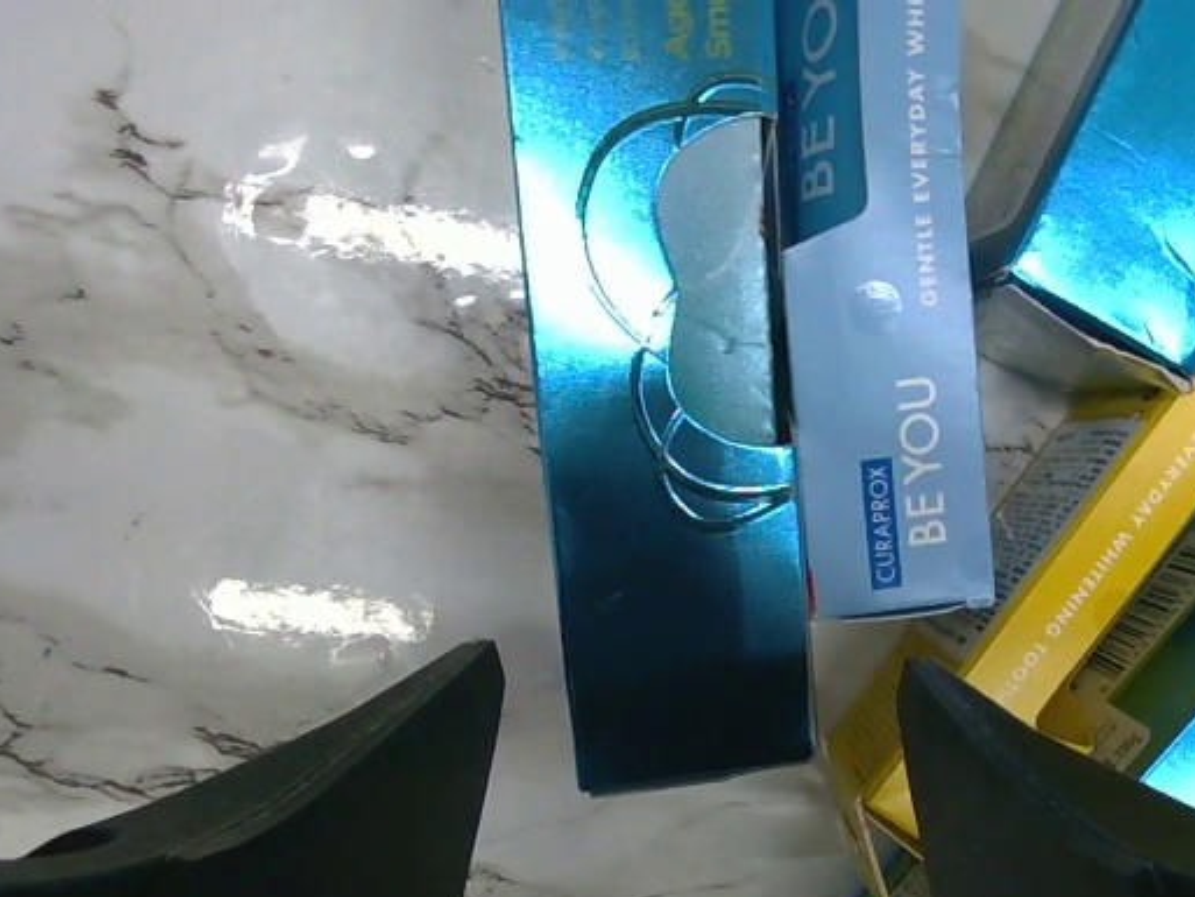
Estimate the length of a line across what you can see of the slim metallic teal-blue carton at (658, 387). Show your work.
Physical size ≈ 3.6 cm
Endpoints: (538, 398), (774, 377)
Apparent size = √((774 - 538)² + (398 - 377)²) = 237 px
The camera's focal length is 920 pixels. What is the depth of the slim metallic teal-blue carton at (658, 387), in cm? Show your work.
Depth = focal length · physical size / apparent size = 920 · 3.6 / 237 = 14.0 cm
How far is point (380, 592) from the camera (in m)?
0.183
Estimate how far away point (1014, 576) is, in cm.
17.0
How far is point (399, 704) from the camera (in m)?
0.123
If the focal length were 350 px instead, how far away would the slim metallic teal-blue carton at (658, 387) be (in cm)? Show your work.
Depth = focal length · physical size / apparent size = 350 · 3.6 / 237 = 5.3 cm
